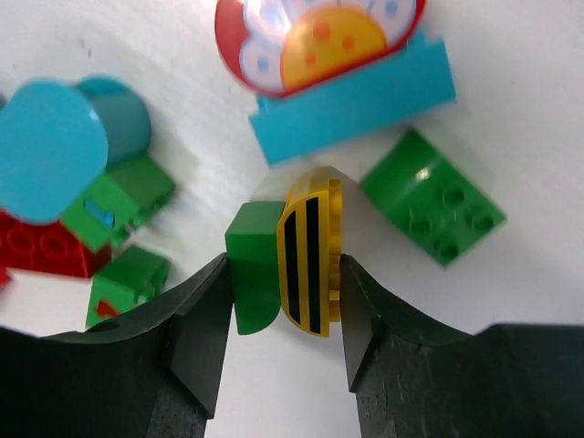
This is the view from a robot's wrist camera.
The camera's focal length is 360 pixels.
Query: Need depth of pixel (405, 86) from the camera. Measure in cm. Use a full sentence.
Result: The camera sees pixel (405, 86) at a depth of 10.8 centimetres.
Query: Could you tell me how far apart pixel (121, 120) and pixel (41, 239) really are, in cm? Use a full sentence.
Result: Going straight from pixel (121, 120) to pixel (41, 239) covers 7.0 centimetres.
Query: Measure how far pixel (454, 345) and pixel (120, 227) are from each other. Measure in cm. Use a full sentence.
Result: Measured point to point, pixel (454, 345) and pixel (120, 227) are 13.2 centimetres apart.
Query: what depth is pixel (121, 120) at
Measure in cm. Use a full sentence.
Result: The depth of pixel (121, 120) is 13.4 centimetres.
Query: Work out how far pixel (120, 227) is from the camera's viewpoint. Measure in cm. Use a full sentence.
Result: Measured from the camera, pixel (120, 227) is 14.0 centimetres away.
